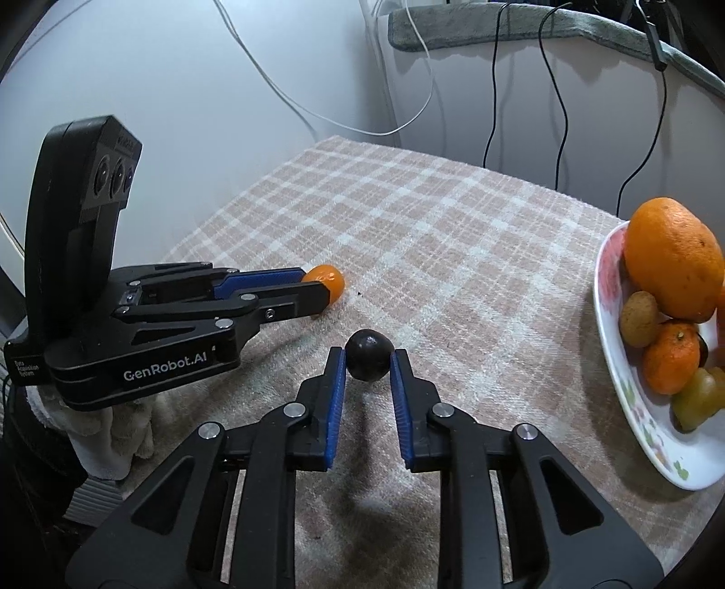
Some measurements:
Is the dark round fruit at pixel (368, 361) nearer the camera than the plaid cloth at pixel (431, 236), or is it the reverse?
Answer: From the camera's viewpoint, the closer of the dark round fruit at pixel (368, 361) and the plaid cloth at pixel (431, 236) is the dark round fruit.
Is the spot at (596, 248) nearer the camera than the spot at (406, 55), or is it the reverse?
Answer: From the camera's viewpoint, the closer of the spot at (596, 248) and the spot at (406, 55) is the spot at (596, 248).
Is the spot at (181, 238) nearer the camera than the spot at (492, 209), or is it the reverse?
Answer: From the camera's viewpoint, the closer of the spot at (181, 238) and the spot at (492, 209) is the spot at (492, 209).
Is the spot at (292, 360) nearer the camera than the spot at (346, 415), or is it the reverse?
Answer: From the camera's viewpoint, the closer of the spot at (292, 360) and the spot at (346, 415) is the spot at (346, 415).
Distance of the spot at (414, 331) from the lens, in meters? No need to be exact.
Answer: The distance from the camera to the spot at (414, 331) comes out to 0.15 m.
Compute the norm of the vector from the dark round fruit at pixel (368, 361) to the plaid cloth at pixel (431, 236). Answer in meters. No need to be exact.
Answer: The distance of the dark round fruit at pixel (368, 361) from the plaid cloth at pixel (431, 236) is about 0.11 m.
